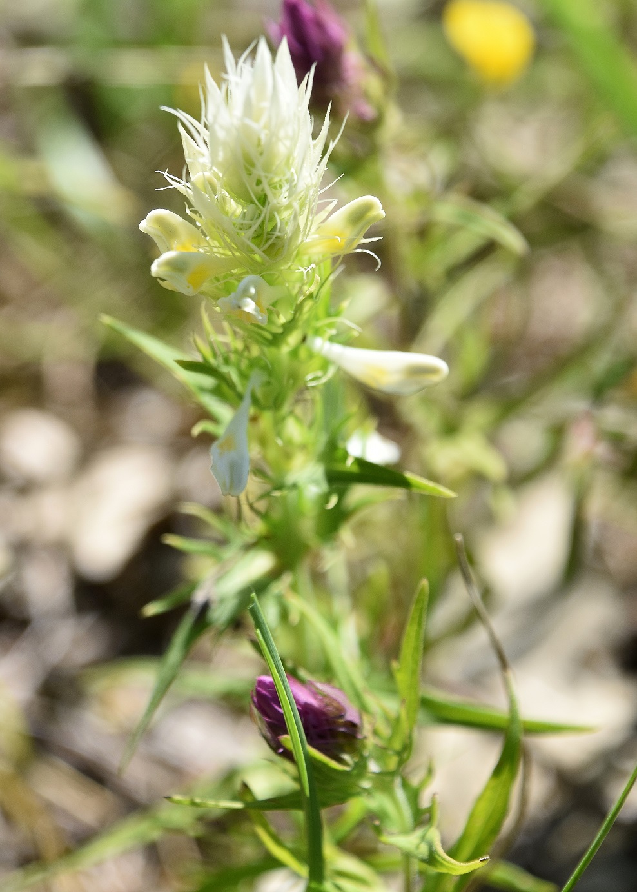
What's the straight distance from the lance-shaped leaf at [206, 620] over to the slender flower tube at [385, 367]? The Euclidean distance from the lance-shaped leaf at [206, 620] to the slender flower tube at [385, 367] measures 0.051m.
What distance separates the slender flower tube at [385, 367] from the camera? The slender flower tube at [385, 367] has a depth from the camera of 0.190m.
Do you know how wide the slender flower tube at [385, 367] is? A grasp on the slender flower tube at [385, 367] requires a jaw opening of about 0.006m.
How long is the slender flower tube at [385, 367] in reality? From one end to the other, the slender flower tube at [385, 367] is roughly 0.022m.
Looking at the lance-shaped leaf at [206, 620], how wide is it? Width-wise, the lance-shaped leaf at [206, 620] comes in at 0.007m.
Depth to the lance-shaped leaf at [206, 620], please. The scene depth at the lance-shaped leaf at [206, 620] is 0.197m.
